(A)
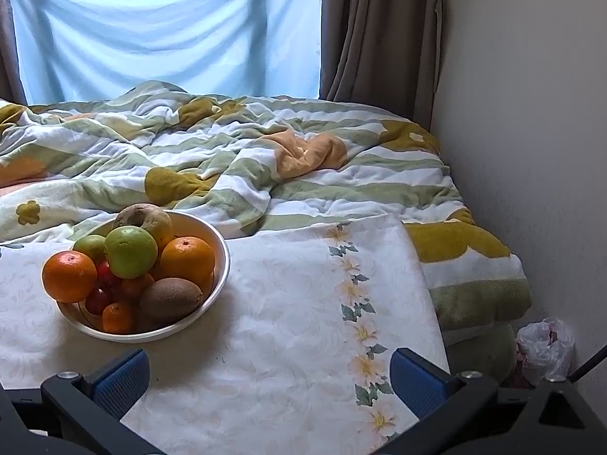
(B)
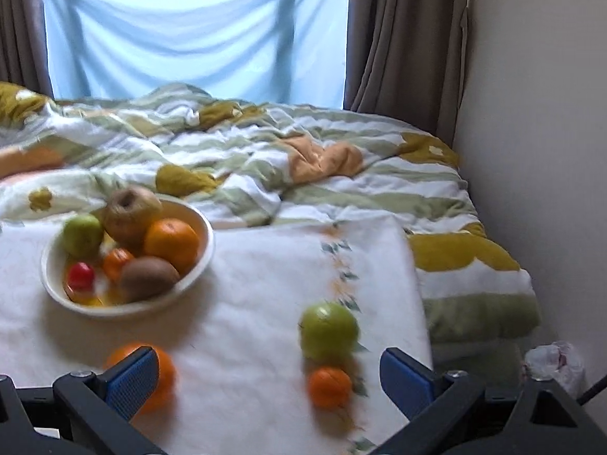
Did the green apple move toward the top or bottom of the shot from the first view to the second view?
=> Bottom
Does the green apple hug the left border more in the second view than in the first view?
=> No
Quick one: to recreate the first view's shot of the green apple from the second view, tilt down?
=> Yes
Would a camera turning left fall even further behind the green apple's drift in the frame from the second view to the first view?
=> No
